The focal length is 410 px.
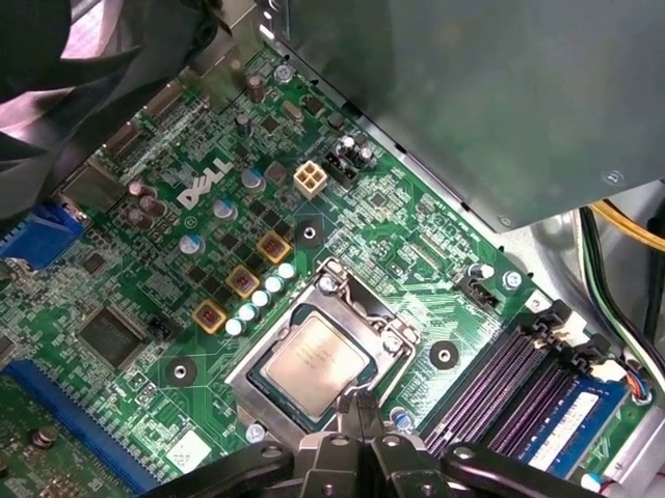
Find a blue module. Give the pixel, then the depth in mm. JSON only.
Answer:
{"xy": [567, 414], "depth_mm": 152}

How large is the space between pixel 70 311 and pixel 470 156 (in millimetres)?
166

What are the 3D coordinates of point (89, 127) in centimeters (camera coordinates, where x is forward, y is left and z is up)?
(11.7, 7.0, 3.7)

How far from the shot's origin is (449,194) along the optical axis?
0.185 meters

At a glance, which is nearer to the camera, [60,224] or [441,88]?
[441,88]

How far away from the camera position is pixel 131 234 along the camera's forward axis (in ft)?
0.546

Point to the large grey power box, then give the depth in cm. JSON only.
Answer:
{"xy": [468, 93], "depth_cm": 12.7}

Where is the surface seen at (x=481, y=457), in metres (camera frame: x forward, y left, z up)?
(0.103, -0.038, -0.051)

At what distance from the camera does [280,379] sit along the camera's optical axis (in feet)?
0.521

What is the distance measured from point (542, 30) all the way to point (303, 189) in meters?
0.098

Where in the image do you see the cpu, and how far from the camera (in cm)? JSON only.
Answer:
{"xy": [313, 361], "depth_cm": 16.0}

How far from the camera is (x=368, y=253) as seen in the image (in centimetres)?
17.2

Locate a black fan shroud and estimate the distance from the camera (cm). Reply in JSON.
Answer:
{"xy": [62, 83], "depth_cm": 10.7}

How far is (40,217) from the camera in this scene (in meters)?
0.144

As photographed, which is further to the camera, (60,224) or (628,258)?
(628,258)

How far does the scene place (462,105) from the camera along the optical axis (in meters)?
0.133

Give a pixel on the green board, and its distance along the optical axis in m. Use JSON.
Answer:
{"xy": [207, 259], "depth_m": 0.167}

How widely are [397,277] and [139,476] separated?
12.3cm

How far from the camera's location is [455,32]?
11.1cm

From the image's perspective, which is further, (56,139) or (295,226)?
(295,226)

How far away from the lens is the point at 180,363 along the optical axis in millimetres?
161

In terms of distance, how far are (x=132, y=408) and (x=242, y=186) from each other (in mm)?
98
